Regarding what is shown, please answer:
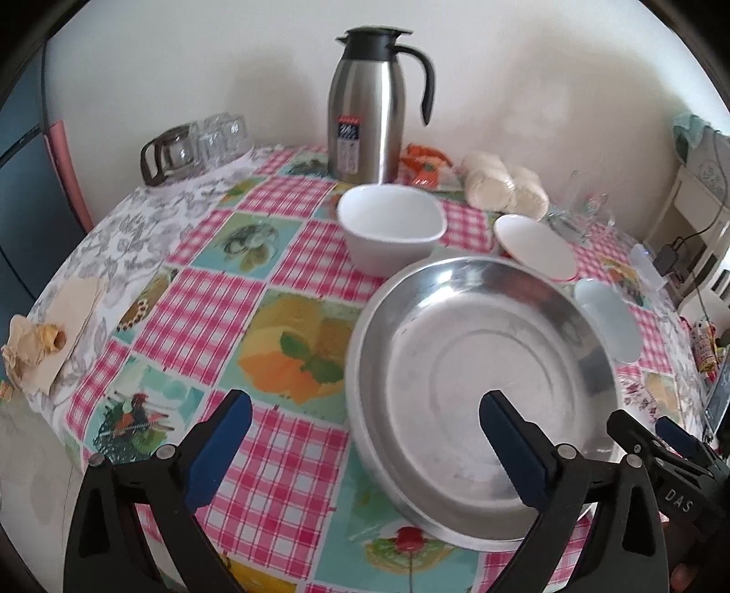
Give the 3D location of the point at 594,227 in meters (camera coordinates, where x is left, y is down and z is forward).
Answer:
(-0.504, -0.188, 0.437)

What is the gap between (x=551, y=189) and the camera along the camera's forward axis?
0.511 meters

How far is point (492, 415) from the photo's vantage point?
0.311 ft

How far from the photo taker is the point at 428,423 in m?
0.178

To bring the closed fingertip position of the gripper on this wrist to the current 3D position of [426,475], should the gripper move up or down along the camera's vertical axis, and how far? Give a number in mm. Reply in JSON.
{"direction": "down", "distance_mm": 71}

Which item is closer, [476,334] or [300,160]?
[476,334]

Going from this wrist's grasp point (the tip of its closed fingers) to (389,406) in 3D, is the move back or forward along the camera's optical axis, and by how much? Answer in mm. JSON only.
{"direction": "forward", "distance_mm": 53}

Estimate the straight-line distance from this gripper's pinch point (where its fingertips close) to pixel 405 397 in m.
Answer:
0.070

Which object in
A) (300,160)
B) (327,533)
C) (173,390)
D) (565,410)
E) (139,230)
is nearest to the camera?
(327,533)

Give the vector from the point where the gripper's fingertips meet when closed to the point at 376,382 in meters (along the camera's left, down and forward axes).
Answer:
(-0.009, 0.012, 0.057)

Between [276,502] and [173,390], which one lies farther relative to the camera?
[173,390]

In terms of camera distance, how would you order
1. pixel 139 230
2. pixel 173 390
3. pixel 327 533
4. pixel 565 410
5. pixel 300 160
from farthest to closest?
pixel 300 160 > pixel 139 230 > pixel 173 390 > pixel 565 410 > pixel 327 533

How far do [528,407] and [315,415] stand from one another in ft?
0.554

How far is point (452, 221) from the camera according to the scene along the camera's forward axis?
37.4 cm

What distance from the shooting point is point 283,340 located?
24.5 centimetres

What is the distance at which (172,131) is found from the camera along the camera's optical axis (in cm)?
39.5

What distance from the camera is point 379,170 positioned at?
41.3 centimetres

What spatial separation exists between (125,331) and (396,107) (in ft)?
1.563

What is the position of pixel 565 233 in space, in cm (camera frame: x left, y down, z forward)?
(-36.0, -14.3, 38.9)

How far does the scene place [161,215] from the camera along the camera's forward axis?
37.4cm

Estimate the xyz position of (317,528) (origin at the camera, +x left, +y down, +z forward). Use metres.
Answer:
(0.032, 0.147, 0.149)

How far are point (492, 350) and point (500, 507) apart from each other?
0.127 meters

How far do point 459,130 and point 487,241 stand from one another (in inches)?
12.59

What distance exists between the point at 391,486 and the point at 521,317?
186 millimetres

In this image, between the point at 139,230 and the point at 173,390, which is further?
the point at 139,230

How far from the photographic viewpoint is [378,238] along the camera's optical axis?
241 millimetres

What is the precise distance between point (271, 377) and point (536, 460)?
206mm
